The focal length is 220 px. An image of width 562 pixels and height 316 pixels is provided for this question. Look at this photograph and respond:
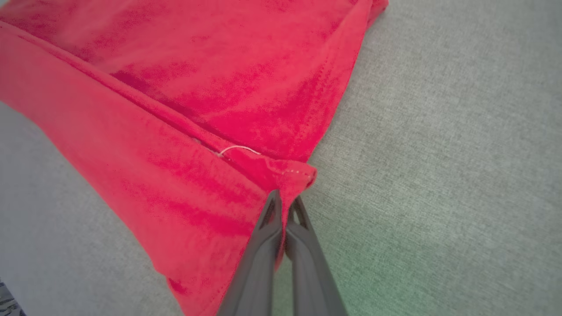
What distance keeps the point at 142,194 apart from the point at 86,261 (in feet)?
0.23

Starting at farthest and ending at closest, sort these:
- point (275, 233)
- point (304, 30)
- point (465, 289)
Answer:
point (304, 30) → point (465, 289) → point (275, 233)

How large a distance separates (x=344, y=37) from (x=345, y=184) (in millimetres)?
91

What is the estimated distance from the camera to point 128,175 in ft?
0.47

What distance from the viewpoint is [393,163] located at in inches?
5.22

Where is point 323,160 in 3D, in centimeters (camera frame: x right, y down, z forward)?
(2.7, 0.3, 13.7)

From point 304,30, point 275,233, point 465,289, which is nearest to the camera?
point 275,233

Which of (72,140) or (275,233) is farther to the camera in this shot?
(72,140)

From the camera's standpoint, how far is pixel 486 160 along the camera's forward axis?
0.13 metres

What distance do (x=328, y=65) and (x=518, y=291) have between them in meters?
0.16

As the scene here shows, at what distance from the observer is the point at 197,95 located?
15.1 centimetres

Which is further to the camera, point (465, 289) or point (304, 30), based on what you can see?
point (304, 30)

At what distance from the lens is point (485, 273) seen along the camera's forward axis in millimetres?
113

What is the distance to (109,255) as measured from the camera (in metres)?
0.15

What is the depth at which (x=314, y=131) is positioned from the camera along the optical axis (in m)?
0.13

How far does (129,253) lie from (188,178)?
0.229 feet

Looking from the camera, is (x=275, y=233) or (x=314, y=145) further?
(x=314, y=145)

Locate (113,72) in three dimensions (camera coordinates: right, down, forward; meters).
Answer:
(-0.131, -0.065, 0.167)

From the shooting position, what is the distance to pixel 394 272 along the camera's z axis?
0.12 meters

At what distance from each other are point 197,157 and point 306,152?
0.07 metres

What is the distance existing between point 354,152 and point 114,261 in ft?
0.58

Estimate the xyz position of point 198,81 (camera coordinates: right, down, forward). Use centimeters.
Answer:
(-5.8, -5.2, 15.4)

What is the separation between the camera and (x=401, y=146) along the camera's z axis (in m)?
0.14
